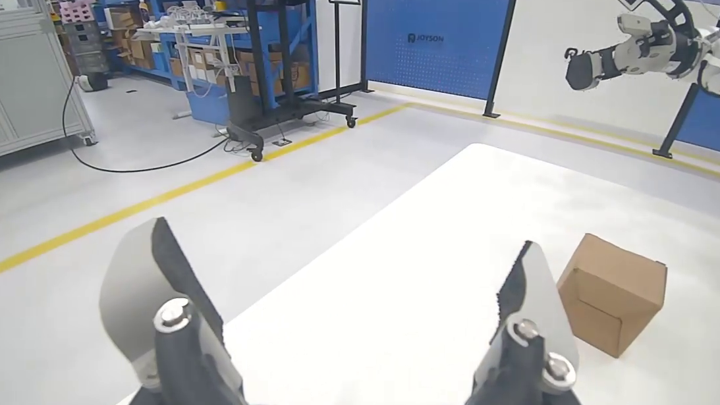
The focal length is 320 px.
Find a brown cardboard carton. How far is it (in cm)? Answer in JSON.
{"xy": [612, 291], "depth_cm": 29.7}
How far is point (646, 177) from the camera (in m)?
2.105
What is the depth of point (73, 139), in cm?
248.6
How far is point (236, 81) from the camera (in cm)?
215.6
